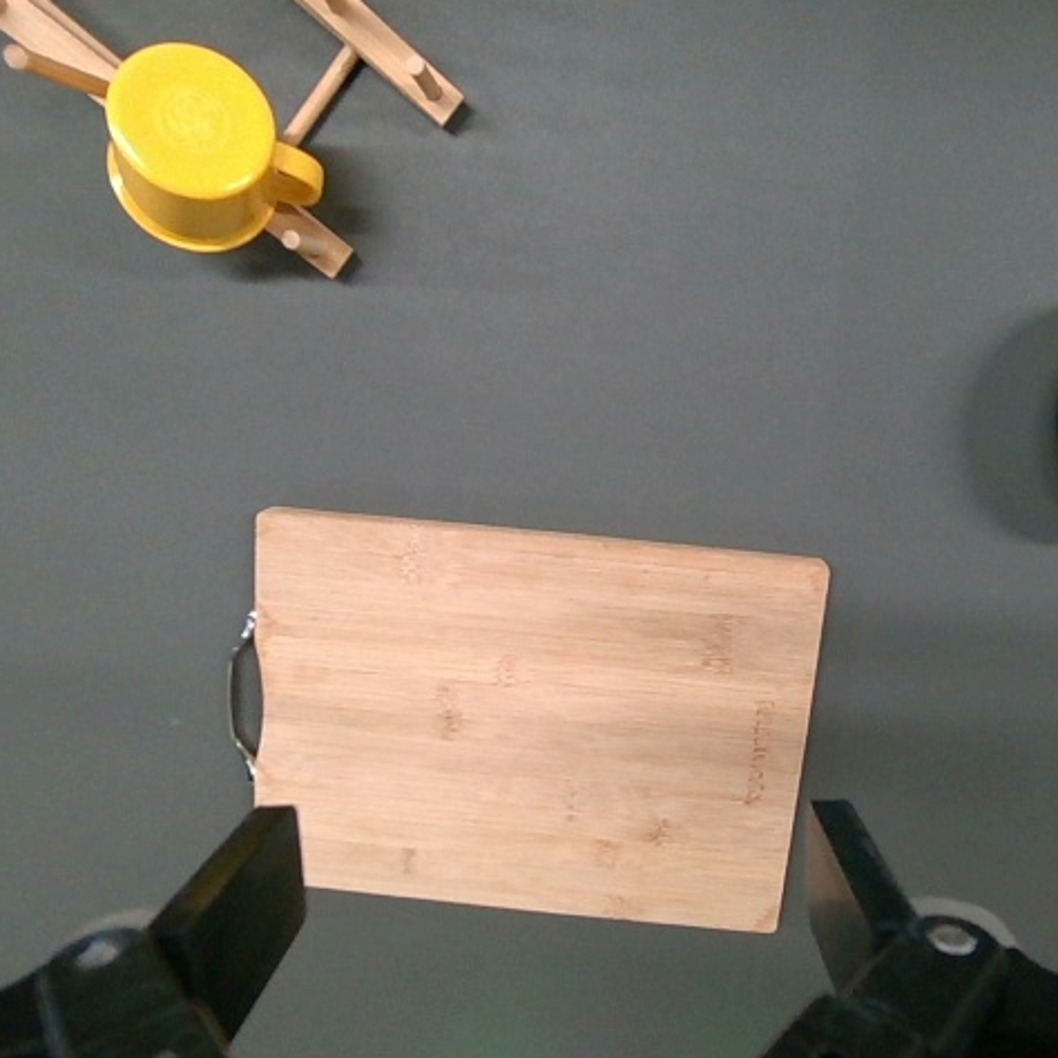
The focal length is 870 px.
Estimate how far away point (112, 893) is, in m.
0.559
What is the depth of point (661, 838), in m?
0.529
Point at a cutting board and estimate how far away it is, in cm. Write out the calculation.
Position in the image: (518, 717)
Opposite edges: (265, 694), (802, 747)
Span in the image = √((802 - 265)² + (747 - 694)²) = 540 px
Physical span ≈ 32.3 cm
Depth = focal length · physical span / span in the image = 870 · 32.3 / 540 = 52.0 cm
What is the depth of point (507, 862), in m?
0.535
